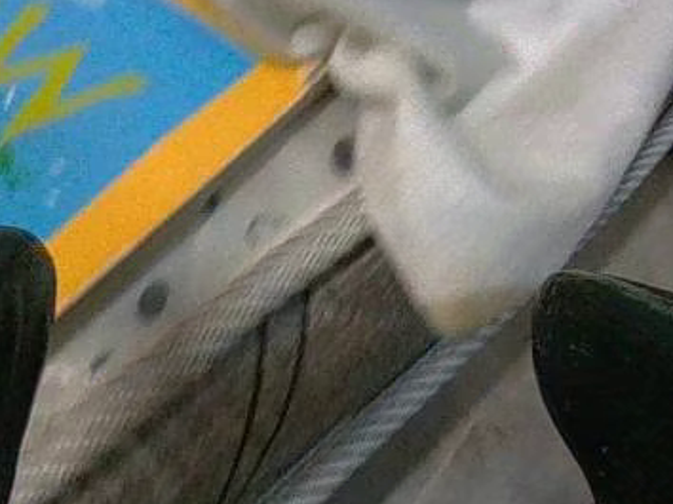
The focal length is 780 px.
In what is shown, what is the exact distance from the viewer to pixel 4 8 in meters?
0.16

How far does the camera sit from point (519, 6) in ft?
0.49

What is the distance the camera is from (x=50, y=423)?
0.13 m

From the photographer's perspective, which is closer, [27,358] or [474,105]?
[27,358]

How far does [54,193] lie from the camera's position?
5.62 inches

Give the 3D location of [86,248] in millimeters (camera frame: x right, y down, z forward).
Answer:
(-46, -1, 140)

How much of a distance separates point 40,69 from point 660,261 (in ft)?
2.24

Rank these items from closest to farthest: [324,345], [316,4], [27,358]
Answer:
[27,358] → [316,4] → [324,345]

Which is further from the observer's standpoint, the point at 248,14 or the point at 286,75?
the point at 286,75

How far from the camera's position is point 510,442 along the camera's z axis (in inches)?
26.03

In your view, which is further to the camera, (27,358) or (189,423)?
(189,423)

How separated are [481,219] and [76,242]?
73 mm

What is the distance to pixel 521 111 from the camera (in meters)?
0.15

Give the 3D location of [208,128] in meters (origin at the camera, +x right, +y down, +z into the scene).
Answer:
(-0.026, -0.025, 0.155)

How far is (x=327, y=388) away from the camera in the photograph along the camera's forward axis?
0.17 m

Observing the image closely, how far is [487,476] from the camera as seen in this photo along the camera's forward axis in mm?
646

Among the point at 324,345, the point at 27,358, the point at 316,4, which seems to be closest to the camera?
the point at 27,358

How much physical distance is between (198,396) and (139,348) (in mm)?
15

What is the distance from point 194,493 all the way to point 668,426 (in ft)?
0.31

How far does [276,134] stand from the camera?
0.16 meters

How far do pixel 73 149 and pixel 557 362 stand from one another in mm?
97

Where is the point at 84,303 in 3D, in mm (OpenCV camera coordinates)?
(-46, 9, 137)

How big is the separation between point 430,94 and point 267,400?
0.218 feet
